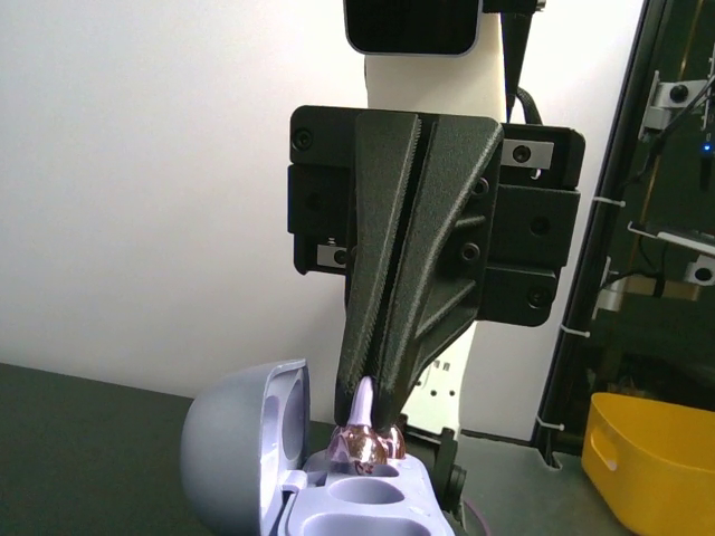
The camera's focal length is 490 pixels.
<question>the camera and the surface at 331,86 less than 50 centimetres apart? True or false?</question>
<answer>false</answer>
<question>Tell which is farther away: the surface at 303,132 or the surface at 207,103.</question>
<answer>surface at 207,103</answer>
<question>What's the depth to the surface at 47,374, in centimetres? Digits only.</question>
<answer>76.0</answer>
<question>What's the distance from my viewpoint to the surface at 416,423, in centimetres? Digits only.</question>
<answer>46.6</answer>
